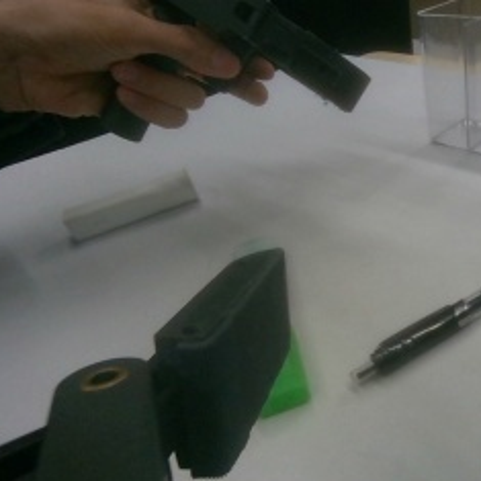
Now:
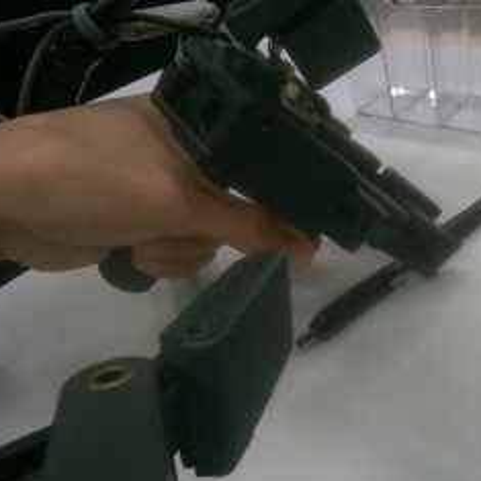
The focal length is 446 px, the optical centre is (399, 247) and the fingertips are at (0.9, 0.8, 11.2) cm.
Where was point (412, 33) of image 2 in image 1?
out of view
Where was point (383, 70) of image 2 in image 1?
[463, 101]
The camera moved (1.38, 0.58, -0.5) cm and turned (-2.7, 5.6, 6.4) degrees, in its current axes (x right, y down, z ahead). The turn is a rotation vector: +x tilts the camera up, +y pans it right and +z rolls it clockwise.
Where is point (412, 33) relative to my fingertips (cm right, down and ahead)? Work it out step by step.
Match in image 1: out of view, so can't triangulate
Depth by eye ≈ 30.1 cm
Right of the camera = (x - centre x) · depth / focal length = (412 - 399) · 30.1 / 446 = 0.9 cm
Down from the camera = (y - centre y) · depth / focal length = (33 - 247) · 30.1 / 446 = -14.4 cm
From the fingertips = (right, down, depth) - fingertips = (0.9, -14.4, 30.1) - (0.9, 0.8, 11.2) = (0.0, -15.2, 18.9) cm
Between the fingers? no
